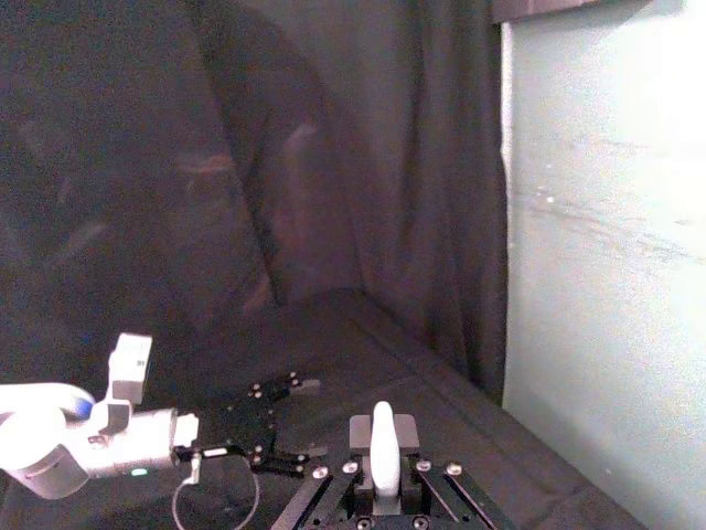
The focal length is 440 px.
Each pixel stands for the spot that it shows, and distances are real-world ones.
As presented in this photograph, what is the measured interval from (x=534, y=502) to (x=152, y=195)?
0.714m

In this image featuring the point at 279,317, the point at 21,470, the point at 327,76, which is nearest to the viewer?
the point at 21,470

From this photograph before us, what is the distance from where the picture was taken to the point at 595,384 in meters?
0.805

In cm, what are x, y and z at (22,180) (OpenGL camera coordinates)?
(-51.8, 13.4, -67.5)

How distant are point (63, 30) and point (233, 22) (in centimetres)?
24.4

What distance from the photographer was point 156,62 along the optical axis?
675 millimetres

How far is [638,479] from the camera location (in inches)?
30.77

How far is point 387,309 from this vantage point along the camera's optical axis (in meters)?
0.960

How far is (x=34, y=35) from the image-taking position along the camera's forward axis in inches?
24.44

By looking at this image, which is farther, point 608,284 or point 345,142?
point 345,142

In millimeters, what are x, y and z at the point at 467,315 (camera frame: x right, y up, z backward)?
(253, -109, -956)

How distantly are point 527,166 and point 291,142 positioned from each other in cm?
43.7

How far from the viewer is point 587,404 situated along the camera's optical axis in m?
0.836

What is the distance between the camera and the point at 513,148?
2.679 ft

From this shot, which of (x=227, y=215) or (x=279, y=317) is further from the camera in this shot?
(x=279, y=317)

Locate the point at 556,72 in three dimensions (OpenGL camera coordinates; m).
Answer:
(0.328, 0.311, -0.693)

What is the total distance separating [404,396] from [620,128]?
50.1cm

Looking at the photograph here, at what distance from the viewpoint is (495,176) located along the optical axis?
0.819 metres

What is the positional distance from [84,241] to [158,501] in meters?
0.456

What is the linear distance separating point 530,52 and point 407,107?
22.0 centimetres

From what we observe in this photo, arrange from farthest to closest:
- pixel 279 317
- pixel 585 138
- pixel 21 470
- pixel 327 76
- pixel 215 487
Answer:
pixel 279 317, pixel 327 76, pixel 585 138, pixel 215 487, pixel 21 470

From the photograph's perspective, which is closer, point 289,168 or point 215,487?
point 215,487

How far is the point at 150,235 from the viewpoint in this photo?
0.770 m
